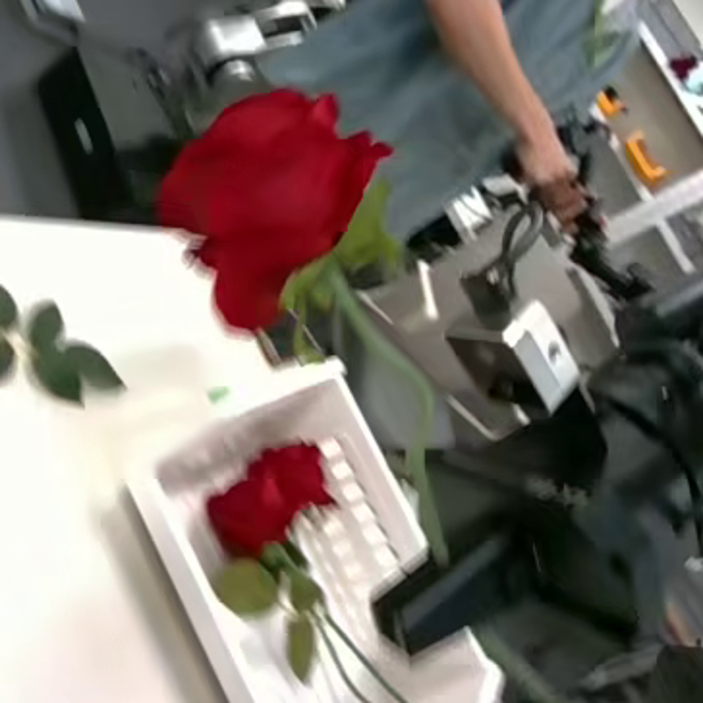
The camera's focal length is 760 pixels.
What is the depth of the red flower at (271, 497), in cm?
71.3
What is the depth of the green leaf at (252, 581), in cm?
60.8
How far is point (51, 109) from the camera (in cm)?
219.6
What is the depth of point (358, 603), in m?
0.79
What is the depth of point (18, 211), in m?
1.92
